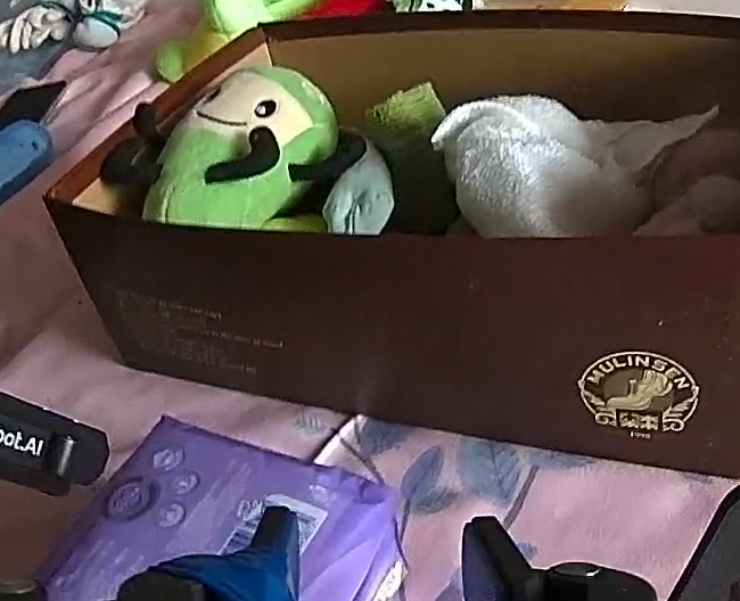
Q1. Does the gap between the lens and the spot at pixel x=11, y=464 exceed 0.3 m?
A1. No.

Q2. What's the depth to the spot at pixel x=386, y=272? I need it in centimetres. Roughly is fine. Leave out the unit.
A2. 29

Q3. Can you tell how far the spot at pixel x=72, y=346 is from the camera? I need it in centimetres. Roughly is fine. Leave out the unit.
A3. 47

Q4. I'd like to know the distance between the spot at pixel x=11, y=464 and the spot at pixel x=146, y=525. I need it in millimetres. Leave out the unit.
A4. 91

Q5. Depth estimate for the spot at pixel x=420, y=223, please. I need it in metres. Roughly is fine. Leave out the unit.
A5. 0.42

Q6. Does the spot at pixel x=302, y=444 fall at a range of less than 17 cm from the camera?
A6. No.

